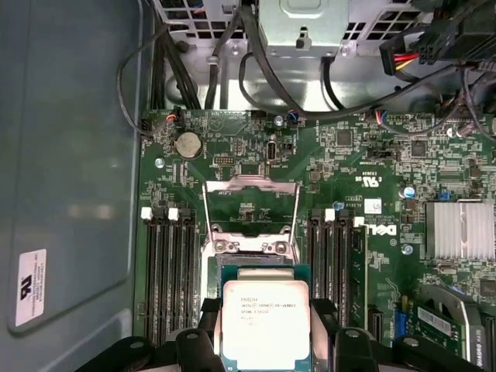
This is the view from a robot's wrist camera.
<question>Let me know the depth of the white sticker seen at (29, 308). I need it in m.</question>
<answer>0.133 m</answer>
